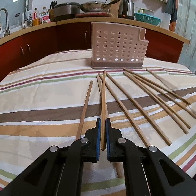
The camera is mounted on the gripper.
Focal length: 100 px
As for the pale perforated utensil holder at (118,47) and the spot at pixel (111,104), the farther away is the pale perforated utensil holder at (118,47).
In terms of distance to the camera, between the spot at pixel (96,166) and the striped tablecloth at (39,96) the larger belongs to the striped tablecloth at (39,96).
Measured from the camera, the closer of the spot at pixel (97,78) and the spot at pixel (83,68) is the spot at pixel (97,78).
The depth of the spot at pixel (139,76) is 27.7 cm.
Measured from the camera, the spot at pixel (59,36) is 76.4 cm away.
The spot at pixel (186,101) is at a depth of 20.0 cm.
